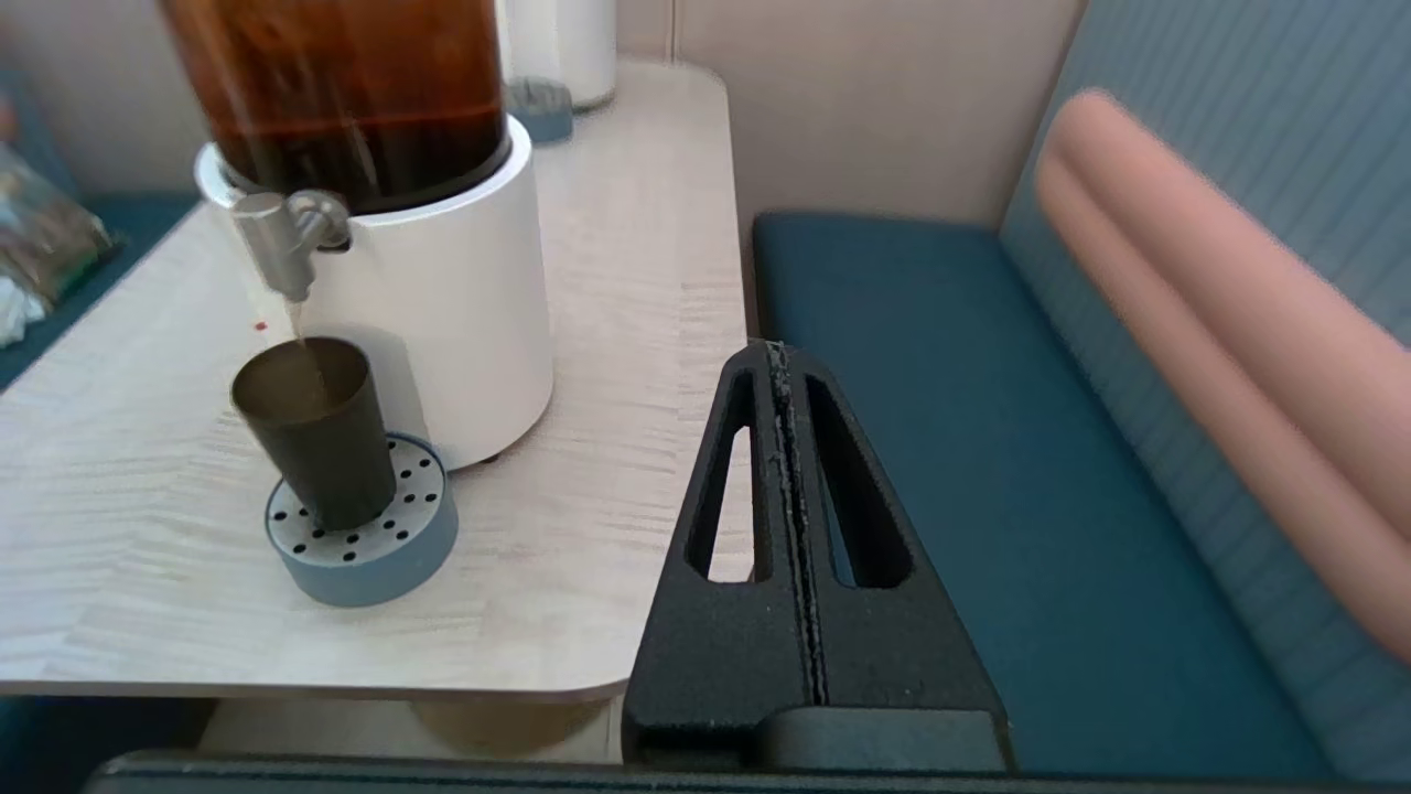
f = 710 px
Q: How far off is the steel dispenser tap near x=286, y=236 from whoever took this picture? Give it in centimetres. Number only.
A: 37.1
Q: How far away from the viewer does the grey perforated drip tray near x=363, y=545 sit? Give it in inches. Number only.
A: 18.5
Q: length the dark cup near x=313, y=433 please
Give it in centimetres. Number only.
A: 12.7
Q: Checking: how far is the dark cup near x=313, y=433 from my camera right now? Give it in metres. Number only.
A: 0.411
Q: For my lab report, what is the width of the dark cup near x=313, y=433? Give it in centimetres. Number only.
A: 7.0
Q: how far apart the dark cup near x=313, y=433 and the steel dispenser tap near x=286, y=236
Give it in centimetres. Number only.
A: 11.4
